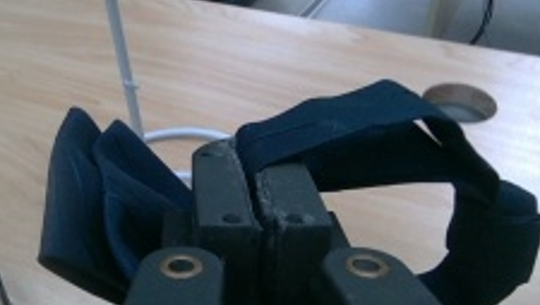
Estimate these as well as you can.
What distance separates the point at x=450, y=68 from the point at x=30, y=80 (inches)? Tell me briefly.
Answer: roughly 13.5 inches
What distance separates the point at x=330, y=279 from the point at x=164, y=1 (inches)? Tell me briefly.
Answer: roughly 19.8 inches
What distance separates the point at x=186, y=291 from the point at x=382, y=37 (inches)? Tell me briefly.
Answer: roughly 17.0 inches
Give the depth of the point at x=330, y=279 relative to the camera. I need it in inches. Tell me briefly.
Answer: It's roughly 2.8 inches from the lens.
